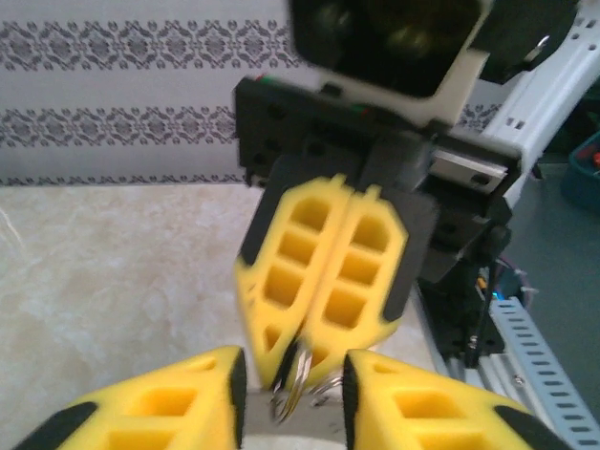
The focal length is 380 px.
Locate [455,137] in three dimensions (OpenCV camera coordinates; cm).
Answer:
(5.3, -3.0, 13.1)

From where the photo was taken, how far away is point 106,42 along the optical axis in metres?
0.568

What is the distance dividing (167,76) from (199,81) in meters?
0.050

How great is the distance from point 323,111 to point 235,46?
521mm

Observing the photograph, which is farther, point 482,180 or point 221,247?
point 221,247

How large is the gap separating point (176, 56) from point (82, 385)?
0.478 metres

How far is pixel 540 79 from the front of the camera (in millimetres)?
344

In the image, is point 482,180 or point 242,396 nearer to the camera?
point 242,396

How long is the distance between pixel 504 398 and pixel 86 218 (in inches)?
24.44

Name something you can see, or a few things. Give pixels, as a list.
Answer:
- pinched ring (302, 368)

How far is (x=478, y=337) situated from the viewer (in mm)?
396

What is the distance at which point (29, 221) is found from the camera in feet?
1.835

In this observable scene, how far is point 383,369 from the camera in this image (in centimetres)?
8.0

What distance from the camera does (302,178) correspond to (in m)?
0.118

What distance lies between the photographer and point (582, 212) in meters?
0.595

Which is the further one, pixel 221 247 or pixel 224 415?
pixel 221 247

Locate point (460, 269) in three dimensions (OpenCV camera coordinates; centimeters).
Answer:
(17.7, 4.9, 41.6)

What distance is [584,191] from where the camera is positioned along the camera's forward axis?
58.5 cm
